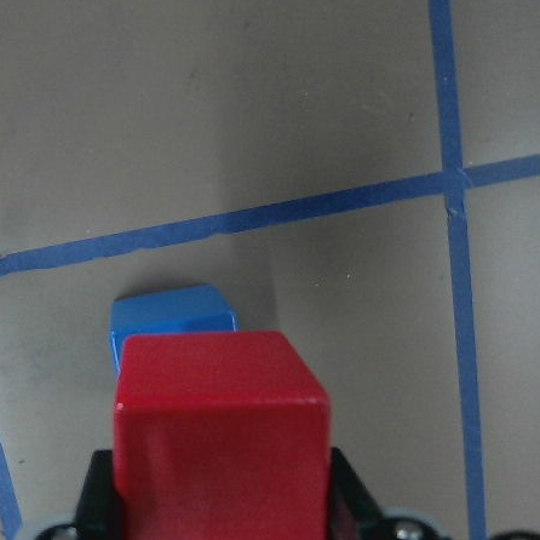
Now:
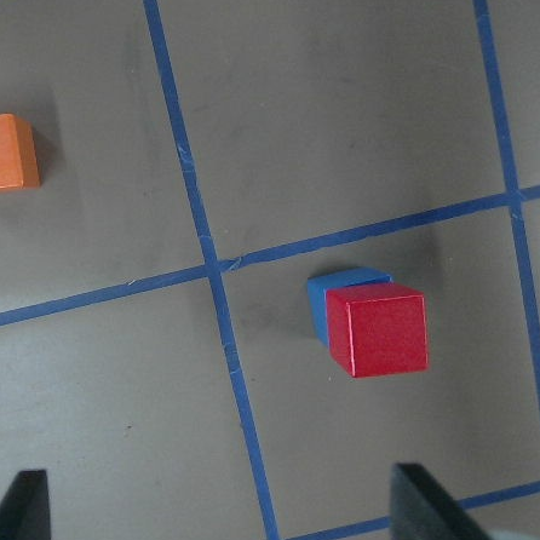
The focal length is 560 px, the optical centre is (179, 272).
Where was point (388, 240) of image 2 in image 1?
[248, 241]
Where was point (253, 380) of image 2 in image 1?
[22, 463]
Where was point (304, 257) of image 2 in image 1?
[107, 264]
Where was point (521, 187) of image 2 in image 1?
[467, 164]
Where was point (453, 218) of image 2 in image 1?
[356, 210]
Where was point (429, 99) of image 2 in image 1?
[326, 3]
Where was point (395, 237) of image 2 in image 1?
[260, 238]
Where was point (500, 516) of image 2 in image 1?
out of view
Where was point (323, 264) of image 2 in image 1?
[140, 277]
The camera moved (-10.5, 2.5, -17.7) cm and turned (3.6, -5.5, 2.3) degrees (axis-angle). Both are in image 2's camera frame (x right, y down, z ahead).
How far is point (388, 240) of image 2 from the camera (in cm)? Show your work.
In image 1: (248, 241)
Lens distortion: small
With the camera's turn undone = (248, 241) rotated by (-3.6, 5.5, -2.3) degrees = (303, 272)
Shift in x = 303 - 388 = -85 px
Pixels from centre = 303 - 179 = 124 px
Depth = (focal length * move right - pixels from centre * move ahead) / shift = (560 * (-10.5) - 124 * (-17.7)) / (-85) = (-5880 - (-2194.8)) / (-85) = -3685.2 / (-85) = 43.4 cm
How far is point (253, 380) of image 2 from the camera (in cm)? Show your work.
In image 1: (22, 463)
Lens distortion: small
With the camera's turn undone = (22, 463) rotated by (-3.6, 5.5, -2.3) degrees = (84, 504)
Shift in x = 84 - 253 = -169 px
Pixels from centre = 84 - 179 = -95 px
Depth = (focal length * move right - pixels from centre * move ahead) / shift = (560 * (-10.5) - (-95) * (-17.7)) / (-169) = (-5880 - 1681.5) / (-169) = -7561.5 / (-169) = 44.7 cm
